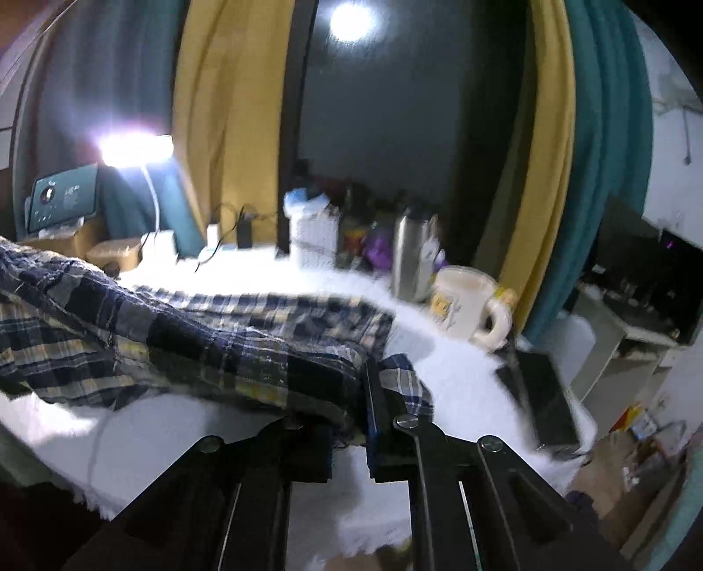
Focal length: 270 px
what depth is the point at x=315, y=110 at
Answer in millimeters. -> 524 mm
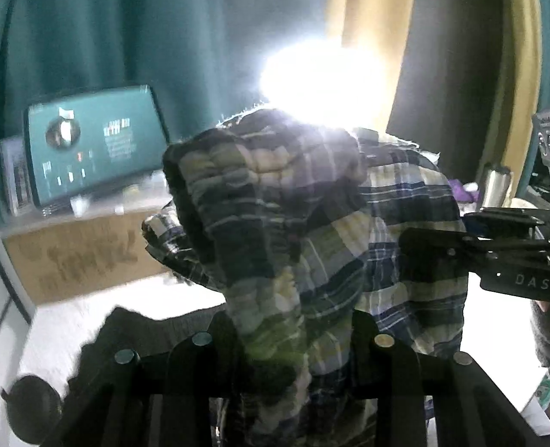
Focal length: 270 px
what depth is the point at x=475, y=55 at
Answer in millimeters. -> 611 mm
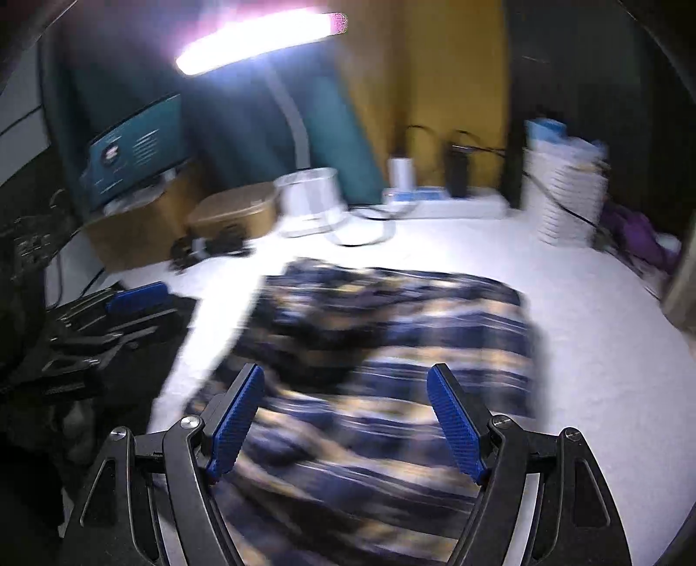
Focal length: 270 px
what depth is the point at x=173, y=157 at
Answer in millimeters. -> 331 mm
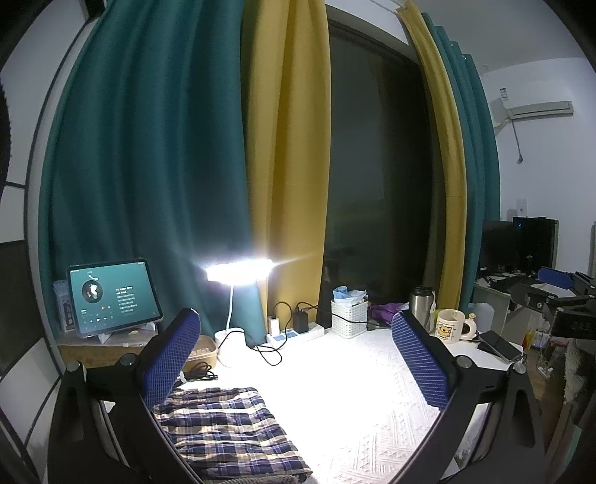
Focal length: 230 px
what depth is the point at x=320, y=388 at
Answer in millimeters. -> 447 mm
